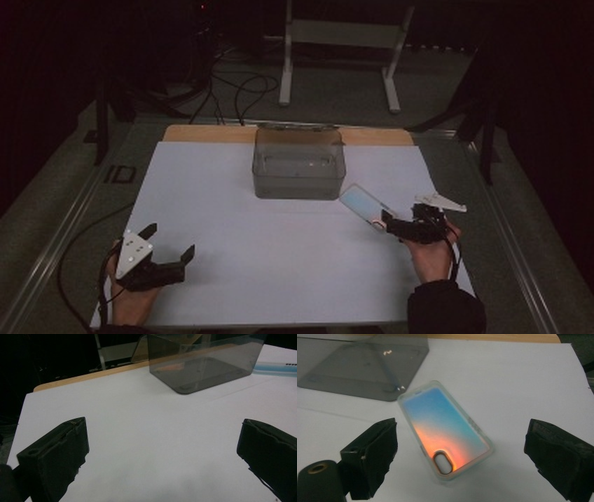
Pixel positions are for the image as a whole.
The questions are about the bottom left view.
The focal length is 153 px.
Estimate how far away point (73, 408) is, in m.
0.303
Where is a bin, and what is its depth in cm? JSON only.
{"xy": [206, 360], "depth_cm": 29.0}
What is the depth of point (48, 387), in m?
0.424
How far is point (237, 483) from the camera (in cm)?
16.9
